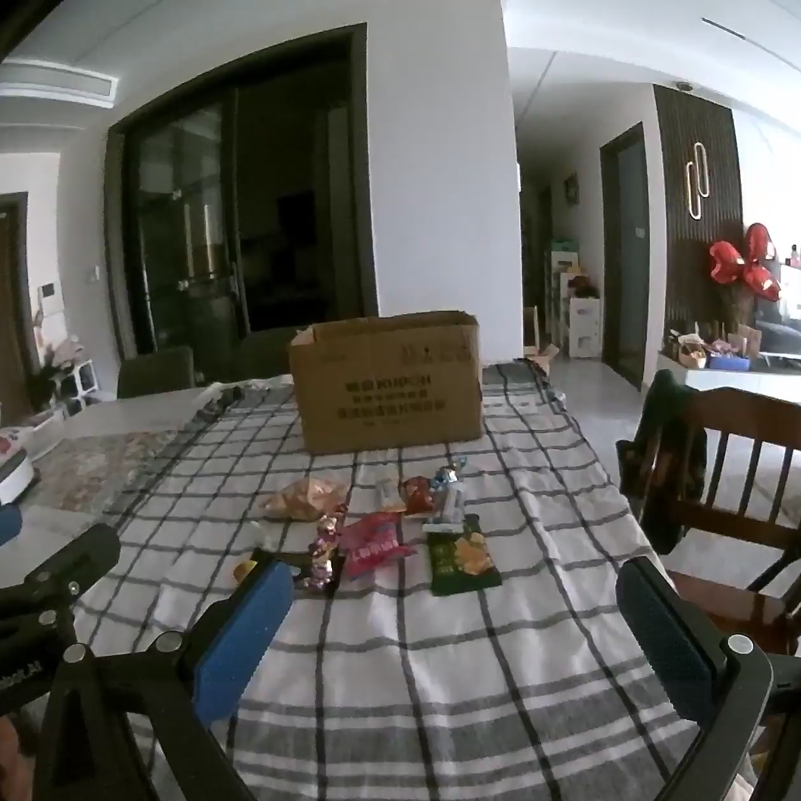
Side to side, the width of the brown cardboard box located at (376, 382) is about 23 cm.
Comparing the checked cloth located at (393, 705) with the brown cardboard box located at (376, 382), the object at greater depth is the brown cardboard box.
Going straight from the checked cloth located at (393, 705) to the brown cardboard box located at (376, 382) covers 35 cm.
